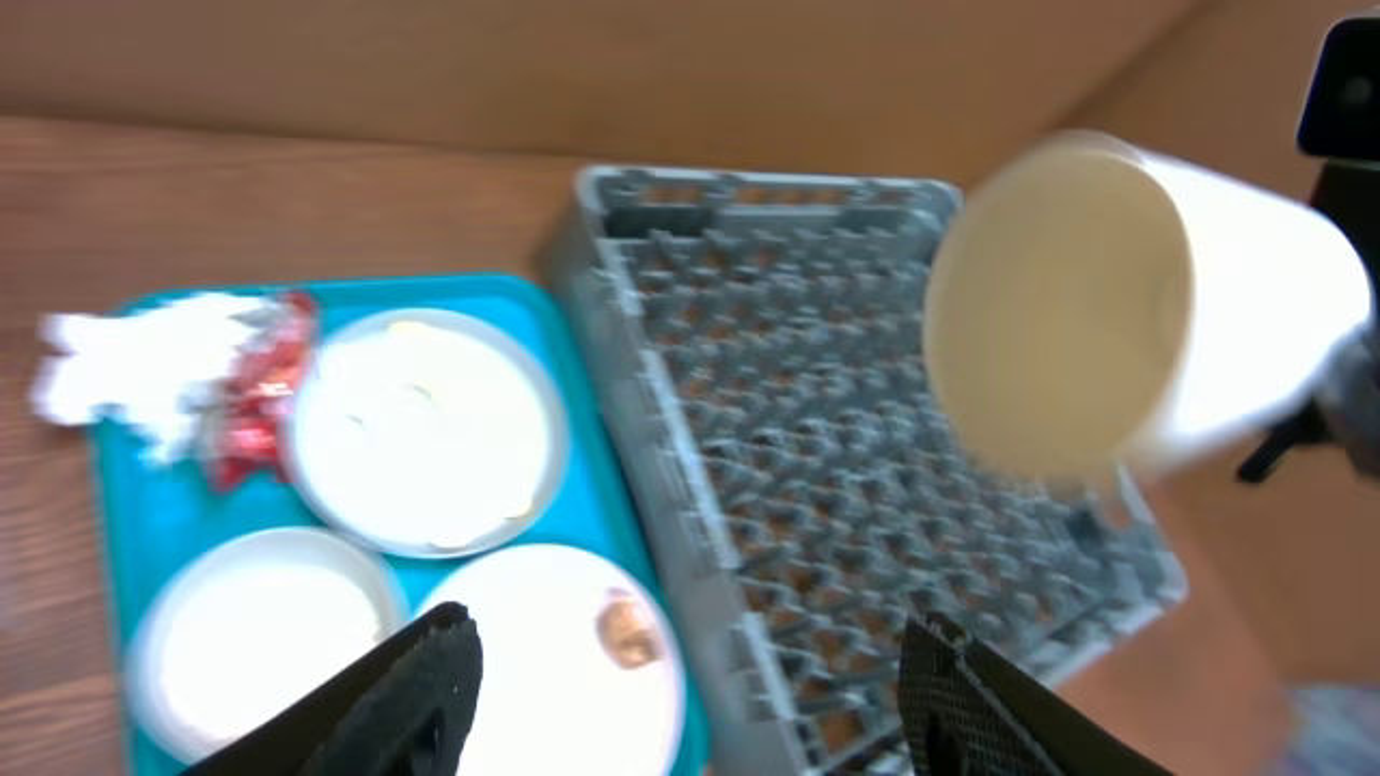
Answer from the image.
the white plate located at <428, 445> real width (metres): 0.183
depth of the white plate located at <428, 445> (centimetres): 49.1
